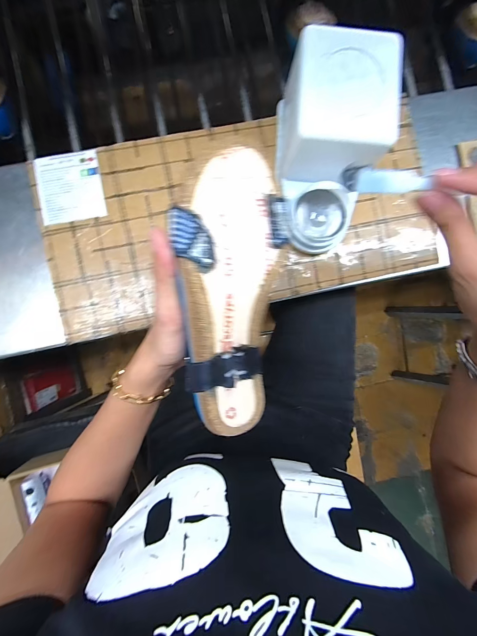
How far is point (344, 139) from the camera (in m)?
0.249
